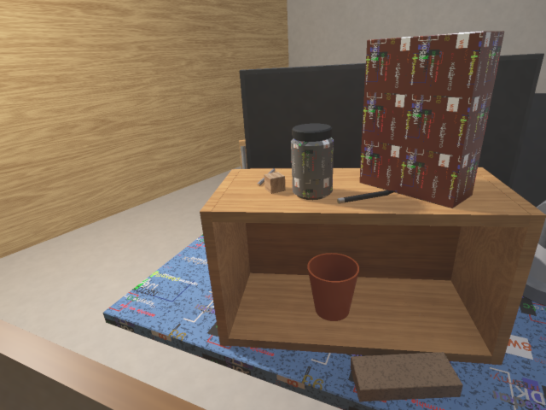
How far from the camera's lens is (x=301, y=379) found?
0.531 meters

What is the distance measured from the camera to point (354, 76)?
0.671 metres

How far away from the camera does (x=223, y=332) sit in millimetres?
588

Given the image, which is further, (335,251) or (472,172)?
(335,251)

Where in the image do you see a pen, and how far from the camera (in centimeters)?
(364, 196), 50.2 centimeters

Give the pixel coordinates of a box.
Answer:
(427, 113)

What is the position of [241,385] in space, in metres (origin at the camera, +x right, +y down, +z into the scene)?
(-0.133, 0.769, 1.465)

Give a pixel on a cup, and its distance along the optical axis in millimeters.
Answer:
(333, 292), 580 millimeters

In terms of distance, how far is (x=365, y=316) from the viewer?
62.5cm

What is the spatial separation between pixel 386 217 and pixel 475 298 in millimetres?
275

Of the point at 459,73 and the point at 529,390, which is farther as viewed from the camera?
the point at 529,390

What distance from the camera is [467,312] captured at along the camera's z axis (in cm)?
62.1

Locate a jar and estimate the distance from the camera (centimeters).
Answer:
(312, 161), 48.4 centimeters

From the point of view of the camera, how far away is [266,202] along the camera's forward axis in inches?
20.25

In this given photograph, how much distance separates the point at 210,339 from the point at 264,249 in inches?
8.32

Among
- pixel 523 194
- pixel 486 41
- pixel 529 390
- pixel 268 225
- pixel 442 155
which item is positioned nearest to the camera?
pixel 486 41

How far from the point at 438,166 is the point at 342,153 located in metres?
0.290

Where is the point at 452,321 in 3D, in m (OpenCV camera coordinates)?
(0.315, 0.204, 0.602)

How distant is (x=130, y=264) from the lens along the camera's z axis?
2385 millimetres

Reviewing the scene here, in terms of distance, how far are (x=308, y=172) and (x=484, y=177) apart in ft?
0.996

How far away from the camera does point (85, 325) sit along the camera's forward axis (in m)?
1.849
